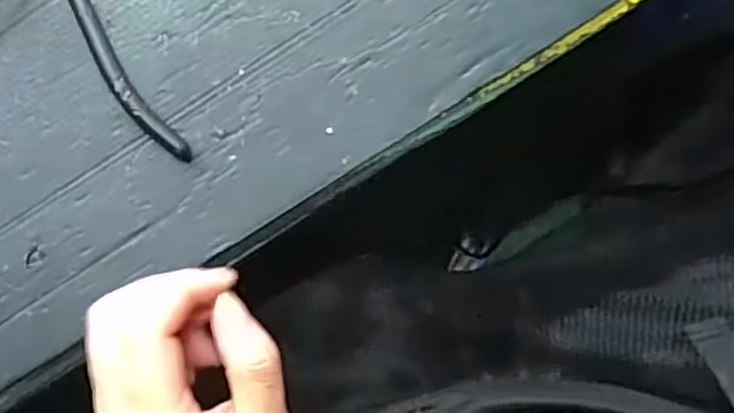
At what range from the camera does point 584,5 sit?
0.350m

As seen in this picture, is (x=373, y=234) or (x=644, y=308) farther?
(x=373, y=234)

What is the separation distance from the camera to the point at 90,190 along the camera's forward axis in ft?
1.061

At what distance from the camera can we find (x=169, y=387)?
0.256 meters

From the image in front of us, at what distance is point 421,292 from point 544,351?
0.087m

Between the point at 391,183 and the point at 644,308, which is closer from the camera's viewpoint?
the point at 644,308

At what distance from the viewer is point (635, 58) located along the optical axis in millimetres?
900

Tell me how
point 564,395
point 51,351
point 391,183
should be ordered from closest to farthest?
point 51,351, point 564,395, point 391,183

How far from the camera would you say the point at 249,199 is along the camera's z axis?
331 millimetres

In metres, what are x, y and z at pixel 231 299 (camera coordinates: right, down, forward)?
(-0.055, 0.038, 0.282)

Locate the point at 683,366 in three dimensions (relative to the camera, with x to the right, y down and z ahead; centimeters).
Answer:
(17.5, 9.3, 44.6)

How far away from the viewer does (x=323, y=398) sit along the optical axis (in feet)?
1.519

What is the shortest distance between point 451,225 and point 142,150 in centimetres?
69.9

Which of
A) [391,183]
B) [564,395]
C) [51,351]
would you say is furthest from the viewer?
[391,183]

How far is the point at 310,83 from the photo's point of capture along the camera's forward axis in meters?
0.338

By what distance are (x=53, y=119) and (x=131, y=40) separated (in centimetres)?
5.4

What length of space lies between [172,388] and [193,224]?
0.094 metres

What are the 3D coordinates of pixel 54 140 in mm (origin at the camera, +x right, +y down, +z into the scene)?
(-150, -32, 324)

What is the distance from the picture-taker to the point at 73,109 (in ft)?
1.067

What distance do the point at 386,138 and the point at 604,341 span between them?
20.9 centimetres

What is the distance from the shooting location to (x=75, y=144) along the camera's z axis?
1.064 feet
